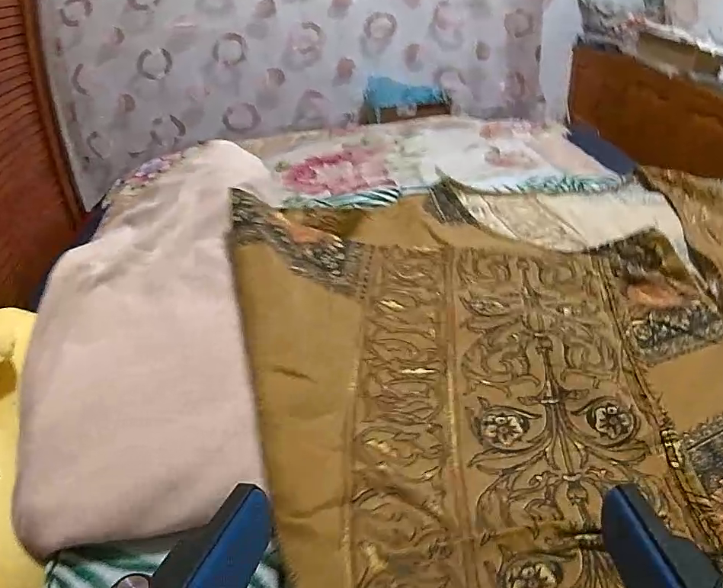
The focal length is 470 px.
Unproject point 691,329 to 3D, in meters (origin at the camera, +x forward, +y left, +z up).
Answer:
(0.201, -0.168, -0.013)

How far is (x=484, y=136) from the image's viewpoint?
1.275 m

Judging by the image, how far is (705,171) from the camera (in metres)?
1.338

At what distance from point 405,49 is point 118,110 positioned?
48.91 inches

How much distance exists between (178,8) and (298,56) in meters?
0.567

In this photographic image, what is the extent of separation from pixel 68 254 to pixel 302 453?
0.667 ft

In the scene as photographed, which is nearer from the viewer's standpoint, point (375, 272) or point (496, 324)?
point (496, 324)

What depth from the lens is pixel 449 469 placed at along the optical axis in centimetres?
15.3

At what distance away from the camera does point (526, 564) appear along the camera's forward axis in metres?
0.122

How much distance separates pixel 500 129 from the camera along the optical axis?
1335 mm

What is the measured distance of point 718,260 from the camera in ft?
0.839

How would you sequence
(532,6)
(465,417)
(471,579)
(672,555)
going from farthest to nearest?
(532,6), (465,417), (471,579), (672,555)

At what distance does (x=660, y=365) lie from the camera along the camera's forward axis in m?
0.185

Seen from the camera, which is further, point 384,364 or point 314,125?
point 314,125

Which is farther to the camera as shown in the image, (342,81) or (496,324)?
(342,81)

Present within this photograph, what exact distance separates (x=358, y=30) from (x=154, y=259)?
6.223 ft

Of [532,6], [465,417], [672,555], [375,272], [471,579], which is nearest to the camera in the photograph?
[672,555]

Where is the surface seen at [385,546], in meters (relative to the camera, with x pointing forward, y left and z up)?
(0.128, -0.005, -0.075)

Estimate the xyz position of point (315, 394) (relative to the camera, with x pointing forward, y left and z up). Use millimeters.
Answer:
(169, 17, -36)

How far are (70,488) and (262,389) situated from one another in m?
0.087

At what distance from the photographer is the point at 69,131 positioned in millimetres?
1736

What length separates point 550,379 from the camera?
18.3cm

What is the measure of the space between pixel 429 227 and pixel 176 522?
0.212 meters
